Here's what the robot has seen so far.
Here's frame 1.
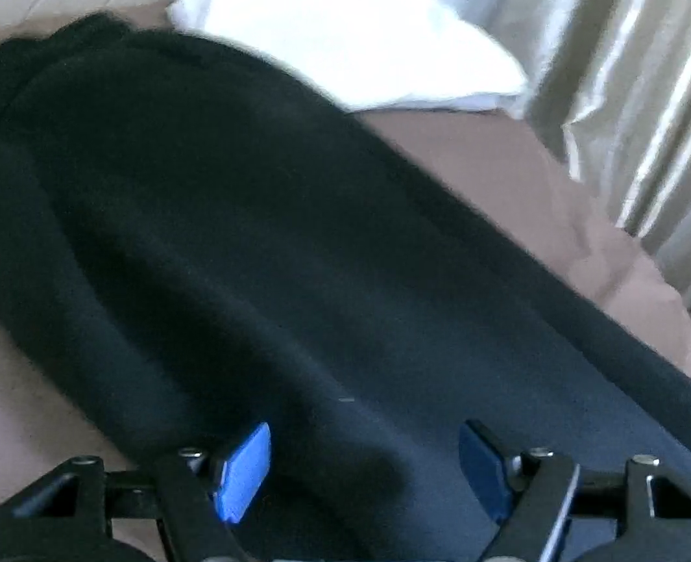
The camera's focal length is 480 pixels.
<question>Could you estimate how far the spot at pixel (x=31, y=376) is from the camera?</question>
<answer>17.6 centimeters</answer>
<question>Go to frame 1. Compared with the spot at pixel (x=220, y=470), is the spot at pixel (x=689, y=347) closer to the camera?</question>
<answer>No</answer>
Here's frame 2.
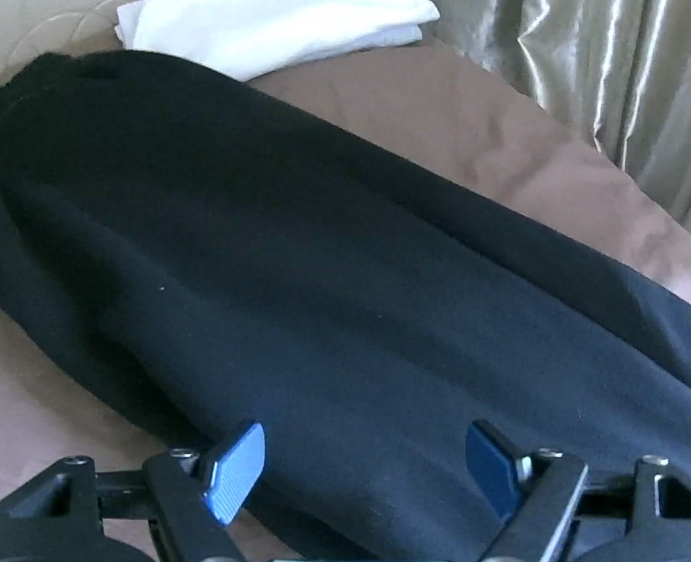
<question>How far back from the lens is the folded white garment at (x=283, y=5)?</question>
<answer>47.6 centimeters</answer>
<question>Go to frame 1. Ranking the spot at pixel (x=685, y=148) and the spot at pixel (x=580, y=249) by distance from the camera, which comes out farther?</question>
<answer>The spot at pixel (x=685, y=148)</answer>
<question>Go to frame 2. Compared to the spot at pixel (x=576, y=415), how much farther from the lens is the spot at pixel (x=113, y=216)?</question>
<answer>5.8 centimeters</answer>
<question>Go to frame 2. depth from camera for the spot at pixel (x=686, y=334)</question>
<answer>25.8 centimeters</answer>
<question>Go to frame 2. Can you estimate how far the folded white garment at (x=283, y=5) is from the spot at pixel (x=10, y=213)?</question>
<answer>36.2 centimeters</answer>
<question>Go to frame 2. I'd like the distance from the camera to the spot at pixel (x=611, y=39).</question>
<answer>59.1 centimeters</answer>
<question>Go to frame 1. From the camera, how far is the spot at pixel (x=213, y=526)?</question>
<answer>7.3 centimeters</answer>
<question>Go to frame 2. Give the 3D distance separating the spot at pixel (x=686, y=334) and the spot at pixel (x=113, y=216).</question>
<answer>38.0 centimeters</answer>
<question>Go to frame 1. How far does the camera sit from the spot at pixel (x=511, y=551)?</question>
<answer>6.5 centimeters</answer>
